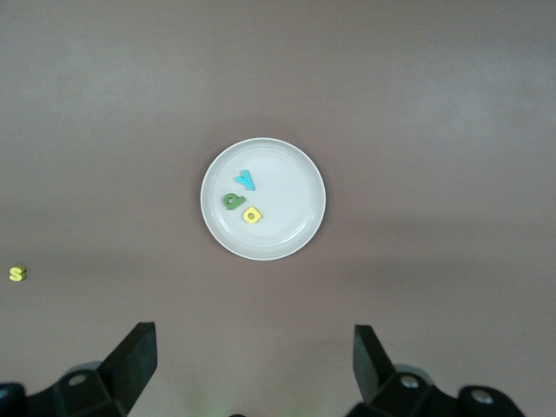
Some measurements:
the point at (x=443, y=109) camera depth ... 53.8 cm
the point at (x=407, y=51) / the point at (x=491, y=227) distance ... 33.0 cm
sensor-to-point at (x=216, y=113) distance ... 52.9 cm
distance from camera to the point at (x=407, y=51) ... 51.8 cm
